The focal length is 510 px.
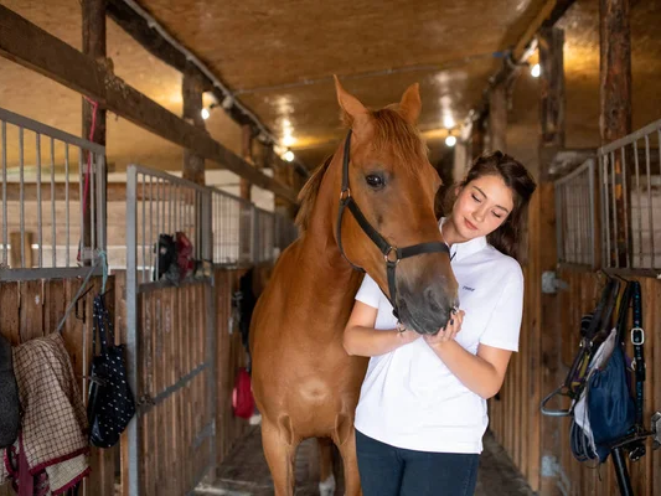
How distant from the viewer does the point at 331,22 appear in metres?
3.47

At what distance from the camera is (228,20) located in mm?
3236

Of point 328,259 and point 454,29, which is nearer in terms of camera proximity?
point 328,259

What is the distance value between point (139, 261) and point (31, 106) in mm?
1773

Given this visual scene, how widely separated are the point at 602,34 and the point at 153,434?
2.87 m

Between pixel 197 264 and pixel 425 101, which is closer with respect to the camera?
pixel 197 264

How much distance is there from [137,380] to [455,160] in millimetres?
7489

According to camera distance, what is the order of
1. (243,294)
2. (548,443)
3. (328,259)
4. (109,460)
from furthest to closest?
(243,294), (548,443), (109,460), (328,259)

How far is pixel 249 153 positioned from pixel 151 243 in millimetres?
3735

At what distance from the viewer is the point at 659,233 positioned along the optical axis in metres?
4.24

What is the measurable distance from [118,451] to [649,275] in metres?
2.83

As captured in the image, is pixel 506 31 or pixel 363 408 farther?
pixel 506 31

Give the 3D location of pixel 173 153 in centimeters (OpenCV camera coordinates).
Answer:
(-221, -133, 715)

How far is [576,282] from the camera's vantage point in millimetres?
2609

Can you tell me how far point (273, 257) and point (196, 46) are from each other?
2.62 m

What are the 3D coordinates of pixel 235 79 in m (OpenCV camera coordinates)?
(-0.84, -1.48, 4.51)

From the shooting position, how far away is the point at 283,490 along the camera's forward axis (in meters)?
2.14

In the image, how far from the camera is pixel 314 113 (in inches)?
232

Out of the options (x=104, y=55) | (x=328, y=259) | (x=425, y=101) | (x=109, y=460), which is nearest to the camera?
(x=328, y=259)

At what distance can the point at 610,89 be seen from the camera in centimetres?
246

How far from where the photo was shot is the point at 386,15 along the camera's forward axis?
11.5 ft

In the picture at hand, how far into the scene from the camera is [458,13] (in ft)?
12.0

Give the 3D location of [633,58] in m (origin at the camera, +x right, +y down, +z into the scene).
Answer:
(2.54, -1.59, 4.37)
